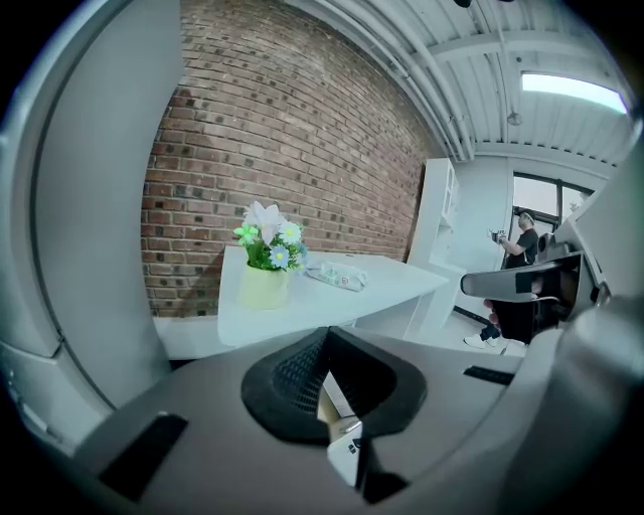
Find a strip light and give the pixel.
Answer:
(575, 89)

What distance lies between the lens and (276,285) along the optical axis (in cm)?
26.8

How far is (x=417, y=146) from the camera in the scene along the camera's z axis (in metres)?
1.283

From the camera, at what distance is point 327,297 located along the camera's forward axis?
370 millimetres

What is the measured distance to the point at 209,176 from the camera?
20.29 inches

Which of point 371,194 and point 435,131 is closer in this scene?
point 371,194

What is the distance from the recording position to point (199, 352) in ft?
2.075

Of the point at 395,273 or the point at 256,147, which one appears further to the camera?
the point at 395,273

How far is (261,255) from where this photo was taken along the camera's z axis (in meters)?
0.241

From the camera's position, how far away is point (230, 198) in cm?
59.7

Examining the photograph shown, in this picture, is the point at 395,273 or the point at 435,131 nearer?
the point at 395,273

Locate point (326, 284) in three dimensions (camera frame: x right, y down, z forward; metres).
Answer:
(0.008, 0.083, 0.451)

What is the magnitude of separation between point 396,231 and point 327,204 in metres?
0.889

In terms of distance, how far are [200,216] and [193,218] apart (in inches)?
1.27

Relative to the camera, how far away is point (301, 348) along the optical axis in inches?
3.06

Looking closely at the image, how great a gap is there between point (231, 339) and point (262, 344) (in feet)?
0.482

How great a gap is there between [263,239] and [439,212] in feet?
5.676

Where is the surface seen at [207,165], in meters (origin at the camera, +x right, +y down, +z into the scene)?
(-0.491, -0.387, 0.495)
